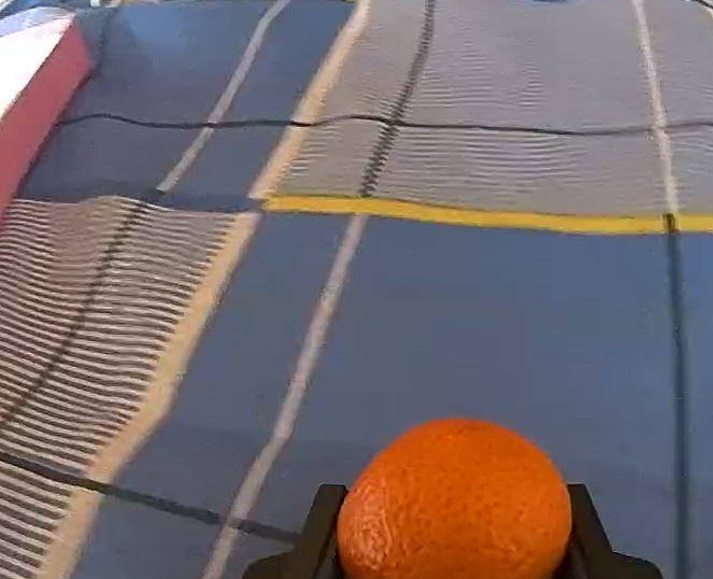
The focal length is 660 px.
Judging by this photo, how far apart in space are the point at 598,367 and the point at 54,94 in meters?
0.26

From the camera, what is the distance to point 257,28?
11.61 inches

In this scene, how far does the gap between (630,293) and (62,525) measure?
0.16 meters

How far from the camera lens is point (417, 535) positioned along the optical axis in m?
0.09

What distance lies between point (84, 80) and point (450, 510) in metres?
0.30

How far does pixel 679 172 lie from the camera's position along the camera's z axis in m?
0.19

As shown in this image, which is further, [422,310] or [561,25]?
[561,25]

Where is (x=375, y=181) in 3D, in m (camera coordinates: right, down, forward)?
(0.006, -0.035, 0.213)

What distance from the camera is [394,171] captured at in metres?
0.21

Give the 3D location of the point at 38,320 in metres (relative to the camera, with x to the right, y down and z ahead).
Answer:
(-0.104, 0.009, 0.197)

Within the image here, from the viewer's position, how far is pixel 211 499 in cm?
14.4

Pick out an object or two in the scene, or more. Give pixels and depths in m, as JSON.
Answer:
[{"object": "orange", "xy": [453, 531], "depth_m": 0.089}, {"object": "bed", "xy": [572, 135], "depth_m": 0.212}]

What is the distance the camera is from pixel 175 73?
0.942 feet

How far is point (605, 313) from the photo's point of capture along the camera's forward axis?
161mm

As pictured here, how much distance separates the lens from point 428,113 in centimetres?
23.5

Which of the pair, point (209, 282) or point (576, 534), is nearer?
point (576, 534)

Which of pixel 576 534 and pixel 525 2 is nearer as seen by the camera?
pixel 576 534

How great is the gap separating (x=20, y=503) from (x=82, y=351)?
50 mm
